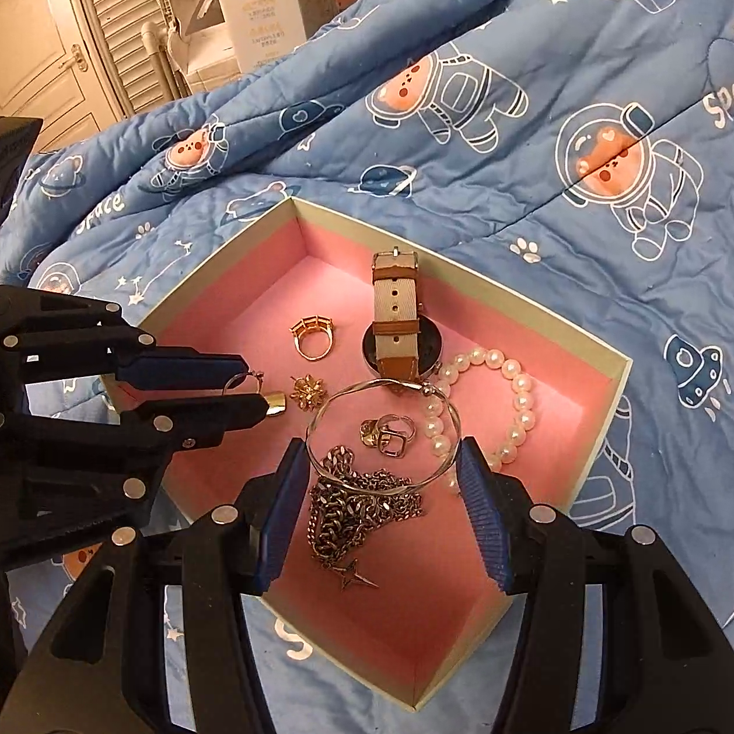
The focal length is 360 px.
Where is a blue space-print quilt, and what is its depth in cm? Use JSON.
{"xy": [630, 150], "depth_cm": 15.2}
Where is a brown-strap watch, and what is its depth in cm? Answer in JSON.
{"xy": [397, 324], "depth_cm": 13.5}
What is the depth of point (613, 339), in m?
0.17
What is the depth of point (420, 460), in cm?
15.5
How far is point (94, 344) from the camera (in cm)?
10.8
